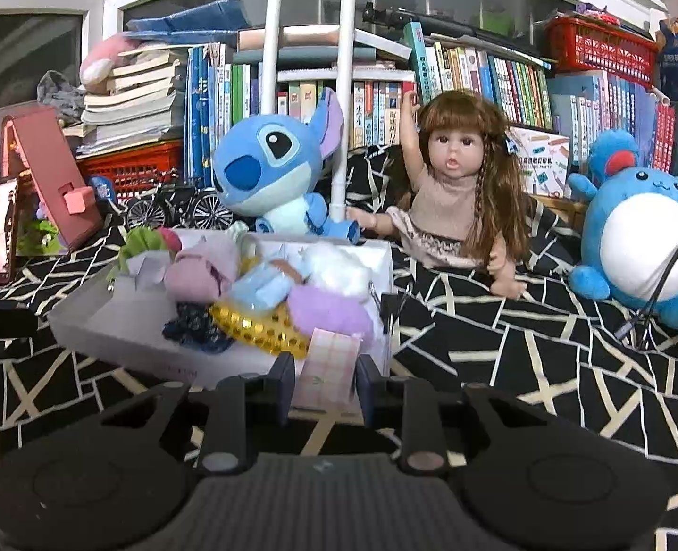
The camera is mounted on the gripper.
- What is the distance between the camera and the pink roll @ (205, 272) (inches)?
- 9.7 inches
- I'd like the distance from the camera to the doll @ (456, 183). (in inches)
- 15.2 inches
- At what distance from the camera does the pink stand @ (46, 174) appear (inches)?
- 15.2 inches
